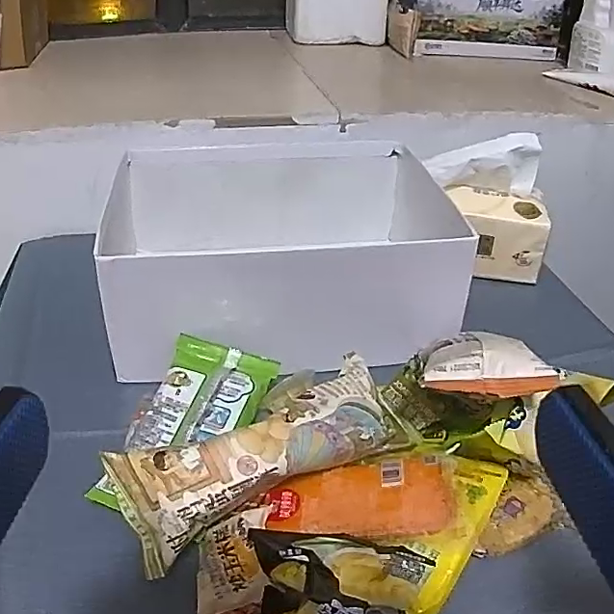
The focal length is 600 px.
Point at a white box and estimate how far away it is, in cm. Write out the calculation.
Location: (294, 253)
Edge pixels: (96, 269), (476, 242)
Size in the image = √((476 - 96)² + (269 - 242)²) = 381 px
Real size ≈ 27.9 cm
Depth = focal length × real size / size in the image = 600 × 27.9 / 381 = 43.9 cm
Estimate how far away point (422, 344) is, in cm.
47.9
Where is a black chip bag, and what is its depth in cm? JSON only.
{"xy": [336, 597], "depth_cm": 24.5}
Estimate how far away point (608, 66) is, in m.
0.876
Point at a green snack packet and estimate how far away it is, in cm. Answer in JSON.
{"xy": [213, 387], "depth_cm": 39.7}
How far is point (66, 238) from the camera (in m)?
0.646
